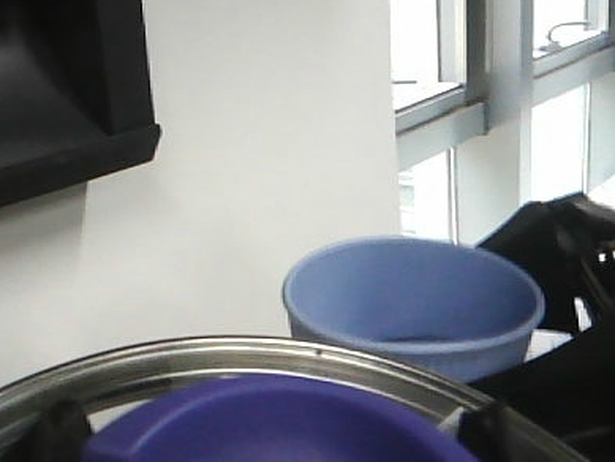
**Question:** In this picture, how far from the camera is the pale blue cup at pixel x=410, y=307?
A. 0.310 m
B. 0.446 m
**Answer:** A

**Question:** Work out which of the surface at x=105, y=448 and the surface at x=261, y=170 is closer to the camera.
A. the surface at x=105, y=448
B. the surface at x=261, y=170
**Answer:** A

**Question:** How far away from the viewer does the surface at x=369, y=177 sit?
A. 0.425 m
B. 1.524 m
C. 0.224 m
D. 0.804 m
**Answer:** D

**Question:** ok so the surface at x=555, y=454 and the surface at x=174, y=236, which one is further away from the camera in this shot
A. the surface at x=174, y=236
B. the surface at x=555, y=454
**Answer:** A

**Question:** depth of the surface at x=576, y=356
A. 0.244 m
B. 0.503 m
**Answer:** A

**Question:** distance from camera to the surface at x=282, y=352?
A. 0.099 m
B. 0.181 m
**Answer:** B

